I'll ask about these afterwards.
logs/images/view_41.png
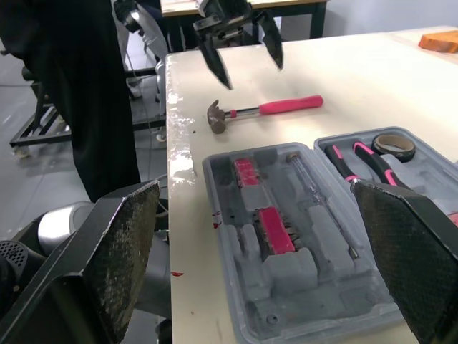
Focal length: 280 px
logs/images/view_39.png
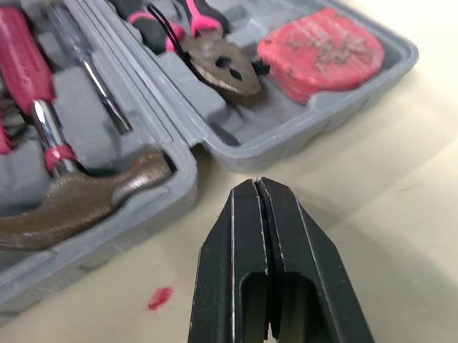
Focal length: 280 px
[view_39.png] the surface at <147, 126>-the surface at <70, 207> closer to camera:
the surface at <70, 207>
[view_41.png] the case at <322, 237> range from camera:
22 cm
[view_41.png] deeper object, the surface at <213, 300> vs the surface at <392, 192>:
the surface at <213, 300>
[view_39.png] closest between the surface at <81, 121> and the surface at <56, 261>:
the surface at <56, 261>
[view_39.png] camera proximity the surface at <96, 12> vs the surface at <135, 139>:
the surface at <135, 139>
